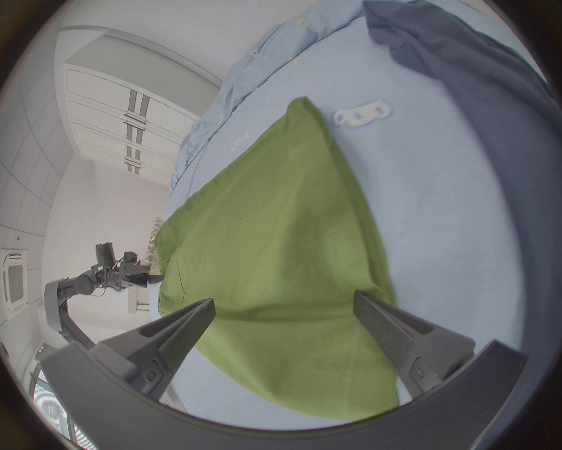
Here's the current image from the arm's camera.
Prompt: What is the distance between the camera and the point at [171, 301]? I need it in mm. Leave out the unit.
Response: 265

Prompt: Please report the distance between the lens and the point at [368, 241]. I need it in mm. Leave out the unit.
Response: 81

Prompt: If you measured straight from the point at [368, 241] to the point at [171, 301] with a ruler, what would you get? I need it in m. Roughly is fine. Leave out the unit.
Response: 0.37

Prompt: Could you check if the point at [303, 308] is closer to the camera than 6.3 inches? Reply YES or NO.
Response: YES

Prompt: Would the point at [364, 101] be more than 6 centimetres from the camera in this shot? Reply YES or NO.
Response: YES

